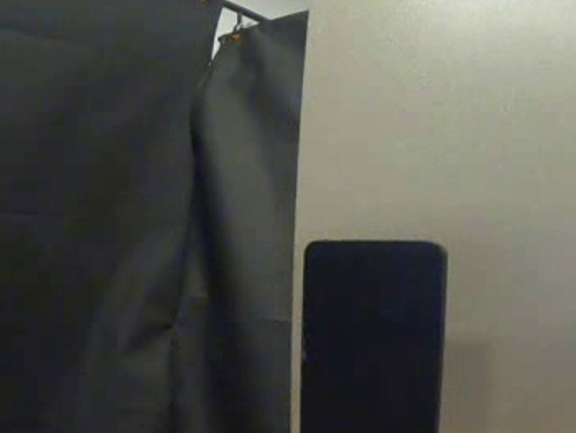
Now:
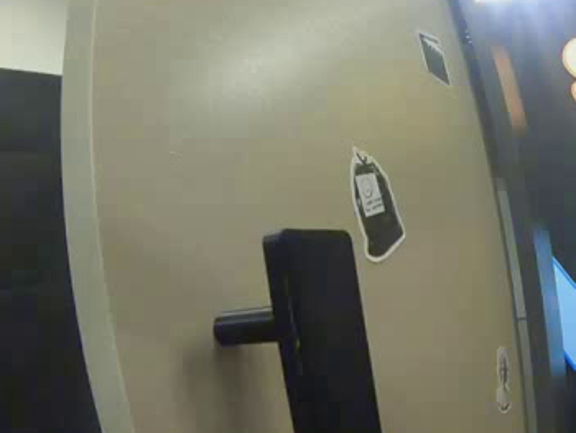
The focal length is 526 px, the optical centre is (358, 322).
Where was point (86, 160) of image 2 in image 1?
moved
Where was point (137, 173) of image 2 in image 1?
moved
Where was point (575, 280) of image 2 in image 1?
out of view
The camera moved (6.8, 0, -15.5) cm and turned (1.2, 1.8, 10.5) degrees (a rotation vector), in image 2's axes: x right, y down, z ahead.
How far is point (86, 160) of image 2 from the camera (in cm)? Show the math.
Match in image 1: it moved, so can't triangulate
Depth by eye ≈ 10.1 cm
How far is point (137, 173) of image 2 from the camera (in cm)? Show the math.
Match in image 1: it moved, so can't triangulate
Depth by eye ≈ 11.2 cm
